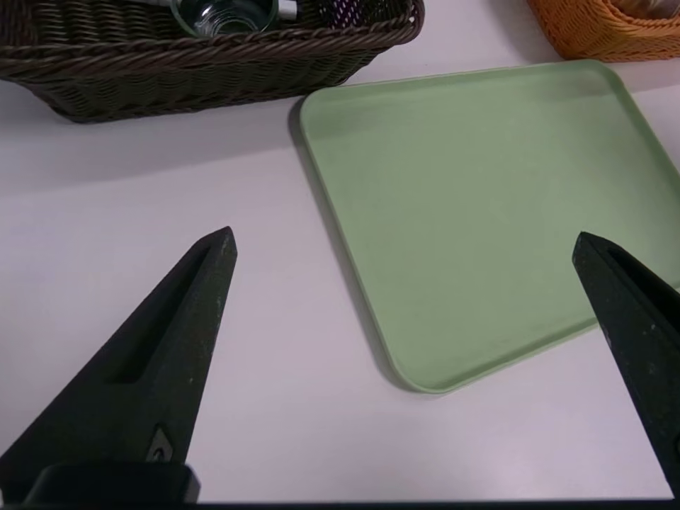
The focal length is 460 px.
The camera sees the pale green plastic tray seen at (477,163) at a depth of 0.424 meters.
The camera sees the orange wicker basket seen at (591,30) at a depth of 0.463 meters.
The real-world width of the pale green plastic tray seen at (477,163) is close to 0.272 meters.
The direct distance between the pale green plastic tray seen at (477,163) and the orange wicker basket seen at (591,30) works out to 0.196 meters.
